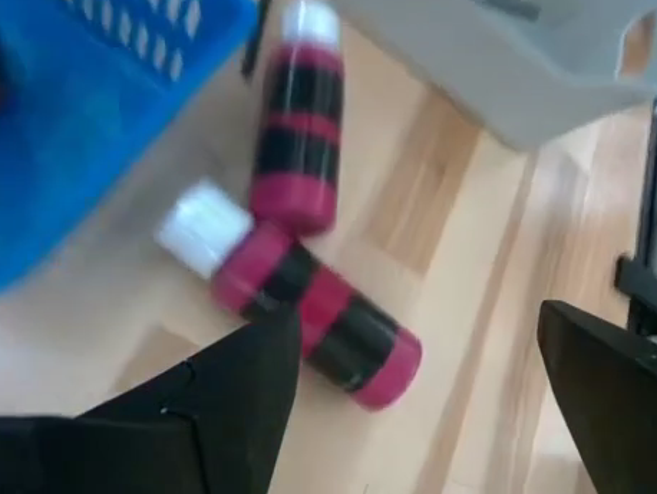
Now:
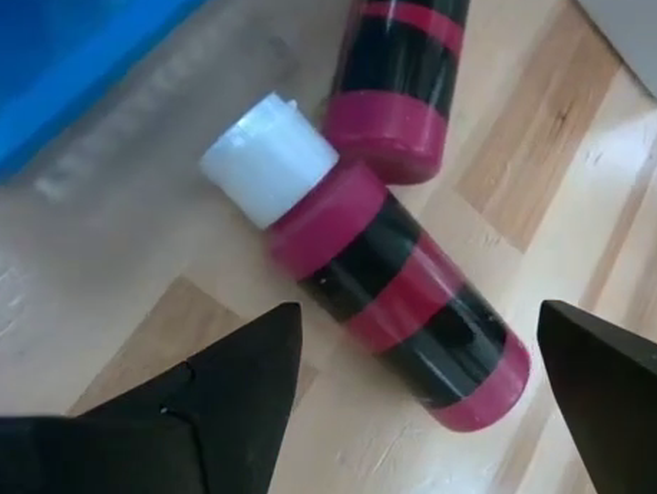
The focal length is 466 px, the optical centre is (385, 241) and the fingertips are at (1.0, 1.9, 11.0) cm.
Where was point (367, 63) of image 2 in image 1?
[272, 154]
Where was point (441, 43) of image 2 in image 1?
[321, 136]
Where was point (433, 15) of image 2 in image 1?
[314, 117]
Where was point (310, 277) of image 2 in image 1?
[244, 309]
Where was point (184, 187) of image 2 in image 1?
[145, 256]
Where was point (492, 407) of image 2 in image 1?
[394, 388]
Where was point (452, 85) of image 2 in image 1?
[337, 162]
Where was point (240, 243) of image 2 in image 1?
[192, 292]
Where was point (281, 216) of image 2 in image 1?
[218, 266]
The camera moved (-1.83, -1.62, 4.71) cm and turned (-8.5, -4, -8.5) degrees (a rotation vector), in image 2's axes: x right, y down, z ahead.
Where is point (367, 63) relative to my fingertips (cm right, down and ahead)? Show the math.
Match in image 1: (272, 154)
Lens distortion: small
Corrected for the turn = (272, 154) rotated by (8.5, 4, 8.5) degrees = (321, 68)
Parallax in x = 321 - 367 = -46 px
Pixels from centre = 321 - 385 = -64 px
Depth = (focal length * move right - pixels from centre * move ahead) / parallax = (466 * (-1.83) - (-64) * 4.71) / (-46) = (-852.78 - (-301.44)) / (-46) = -551.34 / (-46) = 12.0 cm
Right of the camera = (x - centre x) * depth / focal length = (367 - 385) * 12.0 / 466 = -0.5 cm
Down from the camera = (y - centre y) * depth / focal length = (63 - 241) * 12.0 / 466 = -4.6 cm
Offset = (right, down, depth) - fingertips = (-0.5, -4.6, 12.0) - (1.0, 1.9, 11.0) = (-1.5, -6.5, 1.0) cm
If I closed now, would that point be between the fingertips? no
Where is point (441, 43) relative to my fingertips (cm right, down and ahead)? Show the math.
Match in image 1: (321, 136)
Lens distortion: small
Corrected for the turn = (321, 136) rotated by (8.5, 4, 8.5) degrees = (374, 55)
Parallax in x = 374 - 441 = -67 px
Pixels from centre = 374 - 385 = -11 px
Depth = (focal length * move right - pixels from centre * move ahead) / parallax = (466 * (-1.83) - (-11) * 4.71) / (-67) = (-852.78 - (-51.81)) / (-67) = -800.97 / (-67) = 12.0 cm
Right of the camera = (x - centre x) * depth / focal length = (441 - 385) * 12.0 / 466 = 1.4 cm
Down from the camera = (y - centre y) * depth / focal length = (43 - 241) * 12.0 / 466 = -5.1 cm
Offset = (right, down, depth) - fingertips = (1.4, -5.1, 12.0) - (1.0, 1.9, 11.0) = (0.4, -7.0, 1.0) cm
If I closed now, would that point be between the fingertips? no
